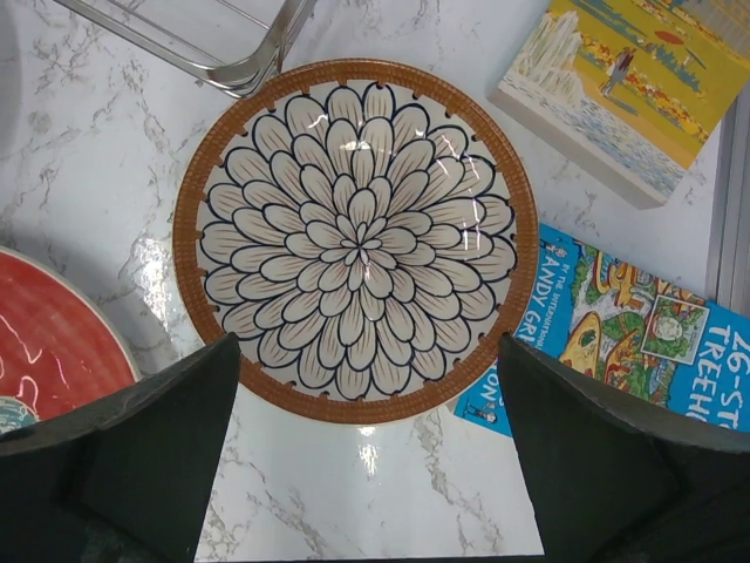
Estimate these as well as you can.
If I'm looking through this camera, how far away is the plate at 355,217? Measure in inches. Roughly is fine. 11 in
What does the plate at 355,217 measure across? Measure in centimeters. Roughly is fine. 20 cm
